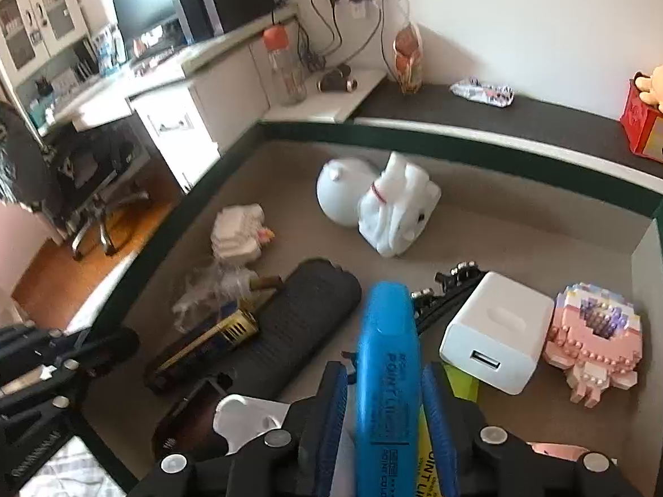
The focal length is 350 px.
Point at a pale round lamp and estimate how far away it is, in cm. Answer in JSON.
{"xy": [341, 191], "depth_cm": 19.2}
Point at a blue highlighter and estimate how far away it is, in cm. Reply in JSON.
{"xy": [387, 396], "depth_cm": 13.1}
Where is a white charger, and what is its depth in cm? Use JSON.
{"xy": [496, 332], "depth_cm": 13.5}
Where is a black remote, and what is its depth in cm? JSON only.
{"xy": [299, 320], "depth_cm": 17.6}
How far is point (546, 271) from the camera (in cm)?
18.9
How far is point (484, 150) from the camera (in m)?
0.18
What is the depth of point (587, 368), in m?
0.13
